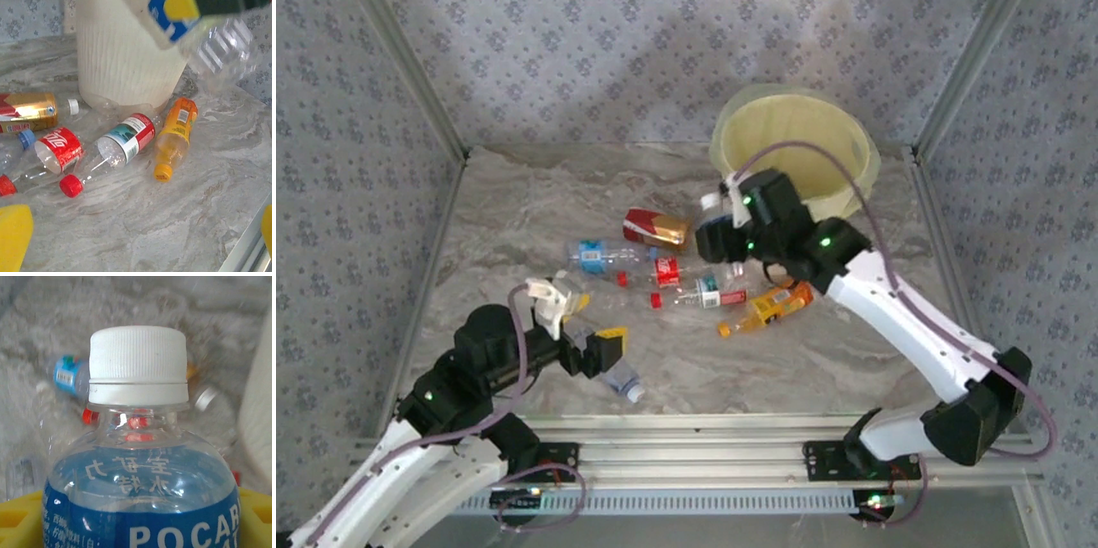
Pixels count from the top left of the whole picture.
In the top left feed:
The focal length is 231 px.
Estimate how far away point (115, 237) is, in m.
0.330
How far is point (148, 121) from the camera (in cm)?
42.5
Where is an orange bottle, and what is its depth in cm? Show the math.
Location: (174, 134)
Opposite edges: (158, 134), (188, 146)
Apparent size = √((188 - 158)² + (146 - 134)²) = 32 px
Real size ≈ 6.0 cm
Depth = focal length · real size / apparent size = 231 · 6.0 / 32 = 43.3 cm
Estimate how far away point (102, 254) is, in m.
0.312
